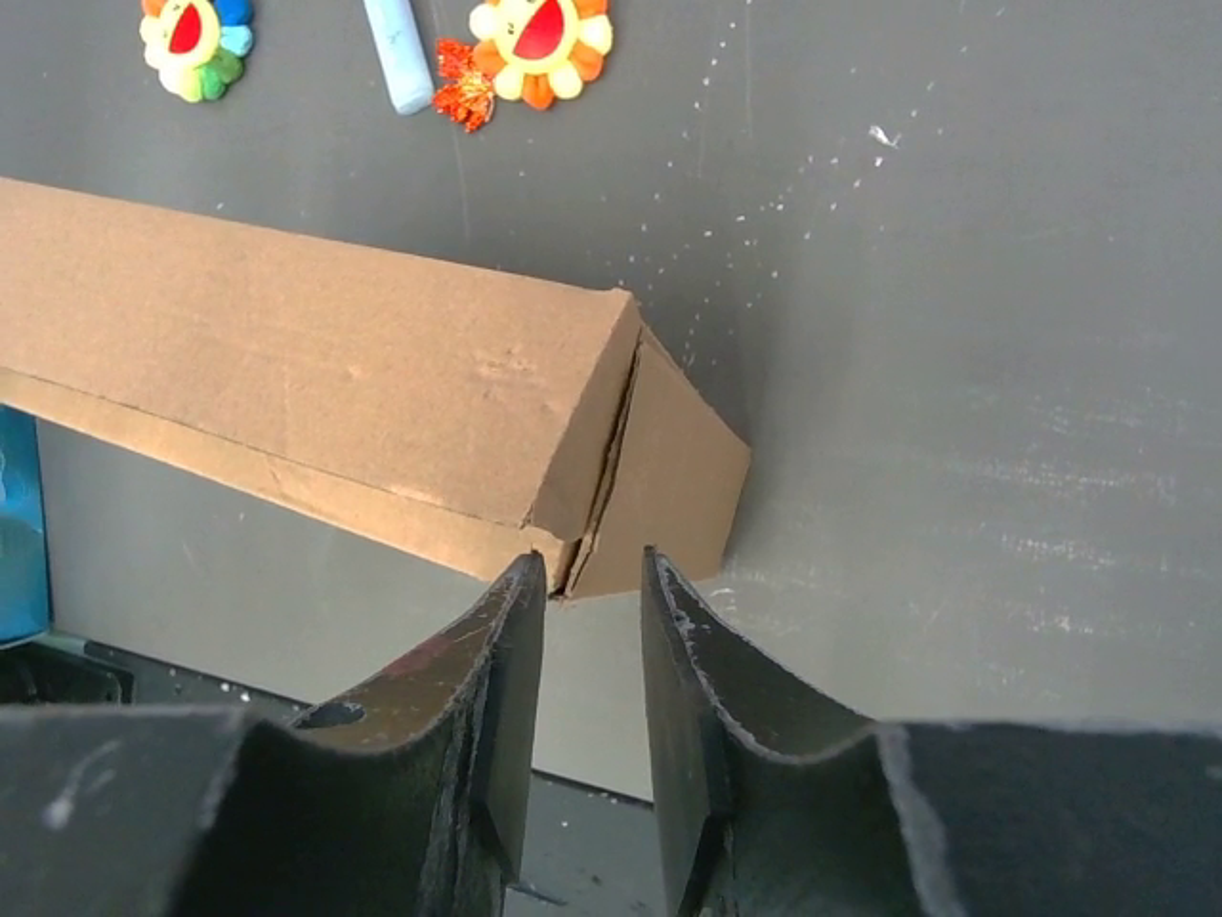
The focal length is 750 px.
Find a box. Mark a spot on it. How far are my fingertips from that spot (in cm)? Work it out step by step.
Where the fingertips would meet: at (592, 566), depth ~ 14.9 cm
Box: at (468, 419), depth ~ 15.4 cm
Ahead = object depth - fingertip depth = 15.4 - 14.9 = 0.5 cm
Right of the fingertips ~ -2.5 cm
Down from the fingertips ~ -2.9 cm
Straight-line distance = sqrt(ahead**2 + right**2 + down**2) = sqrt(0.5**2 + (-2.5)**2 + (-2.9)**2) = 3.9 cm
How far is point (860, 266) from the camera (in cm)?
31.6
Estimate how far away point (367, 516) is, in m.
0.186
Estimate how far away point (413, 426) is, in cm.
15.6
